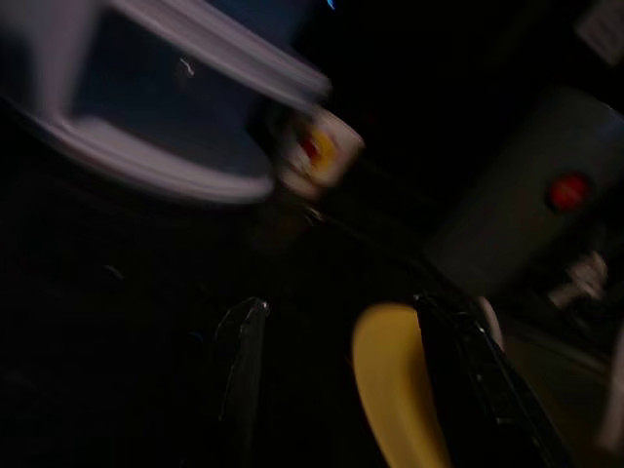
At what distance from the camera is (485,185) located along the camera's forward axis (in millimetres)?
457

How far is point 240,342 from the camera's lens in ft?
0.27

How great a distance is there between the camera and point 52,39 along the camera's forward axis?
0.20 metres

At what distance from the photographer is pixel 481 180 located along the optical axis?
0.46m

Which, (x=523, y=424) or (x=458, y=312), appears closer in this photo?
(x=523, y=424)

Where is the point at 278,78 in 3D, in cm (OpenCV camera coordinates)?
(-2.3, -10.2, 25.7)

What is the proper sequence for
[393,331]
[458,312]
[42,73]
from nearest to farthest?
[458,312] < [42,73] < [393,331]

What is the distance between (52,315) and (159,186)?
0.421ft

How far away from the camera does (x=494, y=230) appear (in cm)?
45.3

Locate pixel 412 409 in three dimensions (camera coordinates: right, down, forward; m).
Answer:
(0.060, 0.107, 0.236)

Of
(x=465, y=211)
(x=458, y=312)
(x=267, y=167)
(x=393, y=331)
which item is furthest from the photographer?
(x=465, y=211)

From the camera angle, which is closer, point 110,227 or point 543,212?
point 110,227

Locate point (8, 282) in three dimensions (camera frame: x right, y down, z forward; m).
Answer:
(-0.127, 0.020, 0.163)

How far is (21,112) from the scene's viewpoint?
0.22 meters

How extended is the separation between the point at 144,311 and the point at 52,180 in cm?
10.8

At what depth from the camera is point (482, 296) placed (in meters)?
0.50

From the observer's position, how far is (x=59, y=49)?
0.21 meters

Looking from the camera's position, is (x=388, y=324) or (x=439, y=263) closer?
(x=388, y=324)

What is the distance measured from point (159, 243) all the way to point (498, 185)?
0.37 metres

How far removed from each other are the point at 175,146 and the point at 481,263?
1.198ft

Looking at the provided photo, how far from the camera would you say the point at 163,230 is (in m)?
0.25

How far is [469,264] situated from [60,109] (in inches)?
16.90

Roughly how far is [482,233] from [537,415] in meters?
0.43
